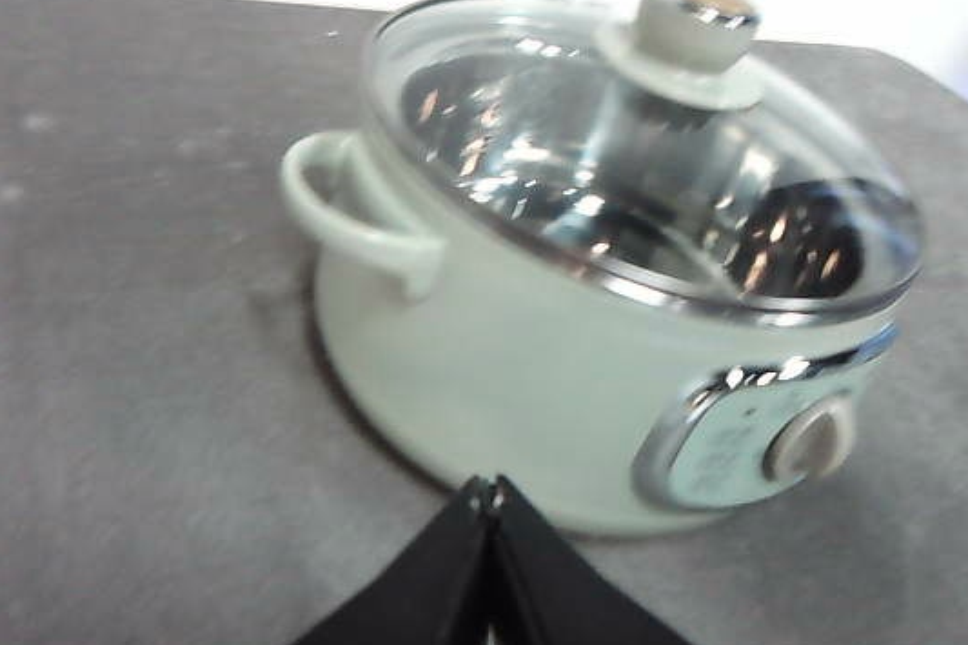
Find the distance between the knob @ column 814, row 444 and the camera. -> 30.2 cm
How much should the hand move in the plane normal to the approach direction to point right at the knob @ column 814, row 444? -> 11.9 cm right, 7.0 cm down
